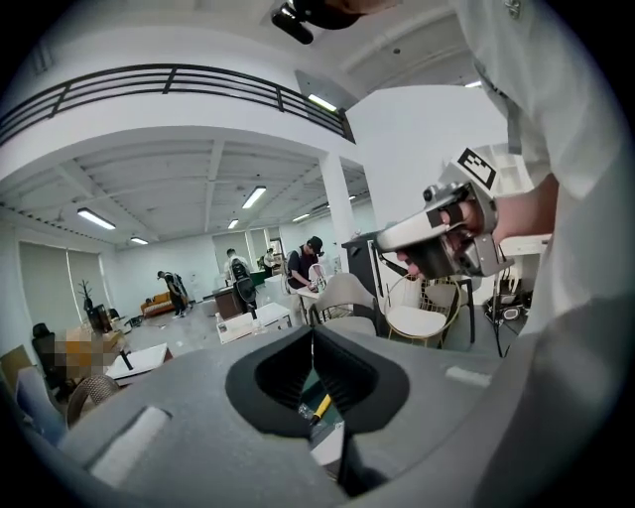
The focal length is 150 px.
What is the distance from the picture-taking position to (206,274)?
15.236 feet

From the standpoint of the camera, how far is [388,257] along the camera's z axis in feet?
4.214

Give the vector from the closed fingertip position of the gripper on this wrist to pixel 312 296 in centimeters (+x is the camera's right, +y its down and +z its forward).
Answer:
(-2.9, 50.0, 166.3)

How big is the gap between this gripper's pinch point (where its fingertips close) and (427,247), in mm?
164

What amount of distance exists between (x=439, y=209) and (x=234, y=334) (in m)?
1.488

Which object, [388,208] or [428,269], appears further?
[388,208]

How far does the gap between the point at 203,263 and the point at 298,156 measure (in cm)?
475.9

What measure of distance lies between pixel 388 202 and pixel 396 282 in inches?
71.94

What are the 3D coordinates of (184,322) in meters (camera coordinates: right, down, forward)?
(-3.329, 1.860, 2.906)

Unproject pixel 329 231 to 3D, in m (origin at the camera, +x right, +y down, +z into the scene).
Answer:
(0.654, -0.779, 6.017)

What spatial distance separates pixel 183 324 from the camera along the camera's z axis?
280.2 centimetres

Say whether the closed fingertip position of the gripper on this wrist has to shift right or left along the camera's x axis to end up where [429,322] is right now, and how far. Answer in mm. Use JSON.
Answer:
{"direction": "right", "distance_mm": 740}

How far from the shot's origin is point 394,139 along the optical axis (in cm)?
203.8

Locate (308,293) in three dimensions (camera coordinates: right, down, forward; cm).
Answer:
(-7.4, 54.8, 188.2)

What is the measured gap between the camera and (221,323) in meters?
1.059

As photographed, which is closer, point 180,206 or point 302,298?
point 302,298

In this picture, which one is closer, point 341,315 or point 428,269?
point 428,269

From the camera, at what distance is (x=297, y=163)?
8.480ft

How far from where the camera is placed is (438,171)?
1.689 metres

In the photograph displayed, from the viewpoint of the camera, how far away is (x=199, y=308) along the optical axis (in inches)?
157.21

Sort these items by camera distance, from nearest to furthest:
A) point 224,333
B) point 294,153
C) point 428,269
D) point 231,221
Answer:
point 428,269 < point 224,333 < point 294,153 < point 231,221

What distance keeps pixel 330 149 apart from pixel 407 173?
51.35 inches

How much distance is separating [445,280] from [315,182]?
11.320 feet

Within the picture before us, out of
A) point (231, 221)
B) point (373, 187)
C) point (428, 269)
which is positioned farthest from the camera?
point (231, 221)

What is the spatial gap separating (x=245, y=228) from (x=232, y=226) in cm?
47.8

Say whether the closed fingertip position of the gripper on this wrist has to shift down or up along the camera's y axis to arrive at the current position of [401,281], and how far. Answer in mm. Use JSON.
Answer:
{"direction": "down", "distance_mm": 218}

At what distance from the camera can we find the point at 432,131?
1551 mm
